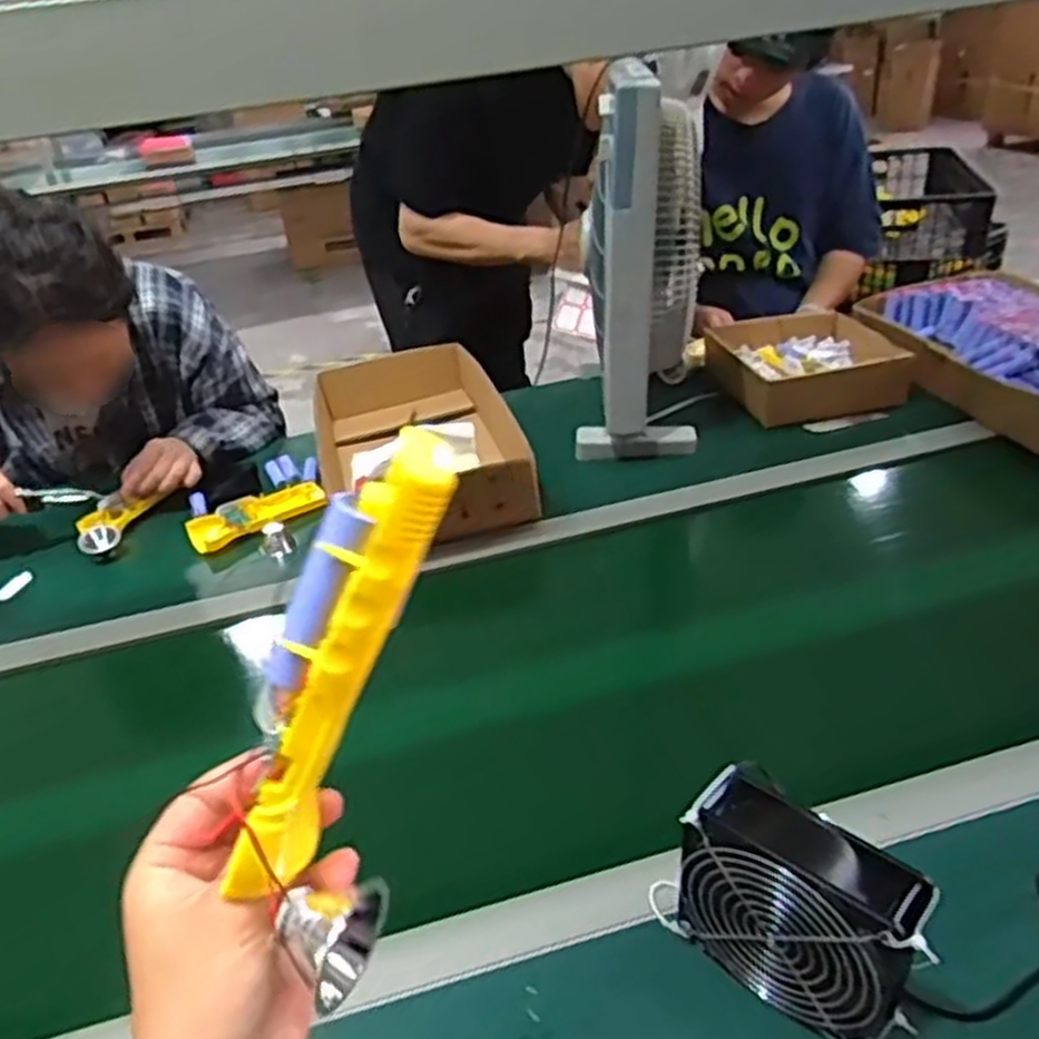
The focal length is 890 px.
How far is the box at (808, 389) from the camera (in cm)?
123.0
